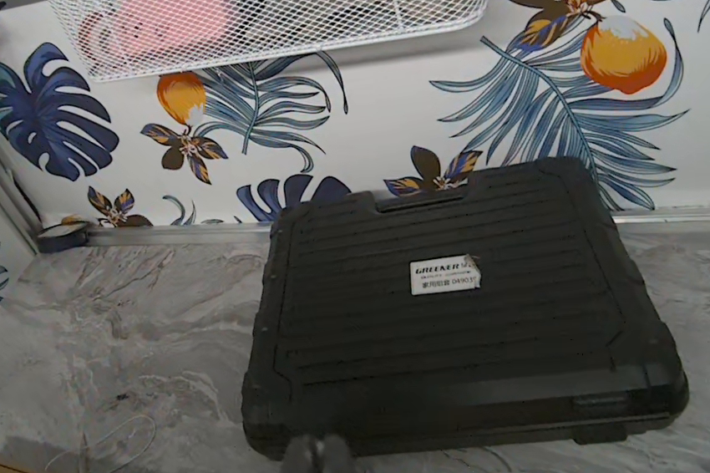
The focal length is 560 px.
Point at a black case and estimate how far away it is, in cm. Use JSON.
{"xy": [544, 353], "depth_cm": 46.6}
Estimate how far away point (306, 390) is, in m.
0.503
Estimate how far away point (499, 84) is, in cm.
62.7
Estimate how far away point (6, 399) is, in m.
0.690
